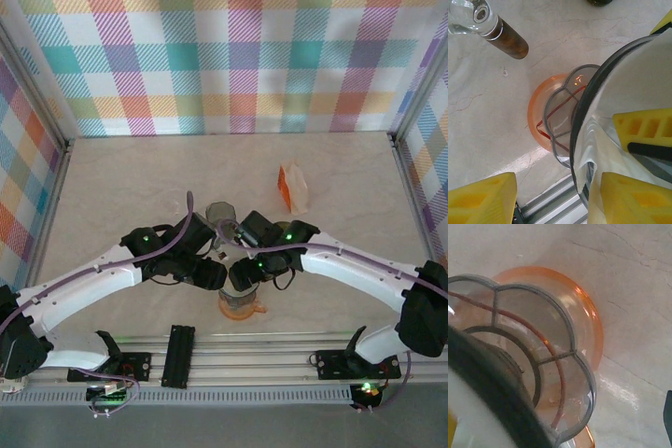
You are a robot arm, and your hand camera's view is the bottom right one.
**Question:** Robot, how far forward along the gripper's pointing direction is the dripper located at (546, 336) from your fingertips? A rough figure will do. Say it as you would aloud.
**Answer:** One inch.

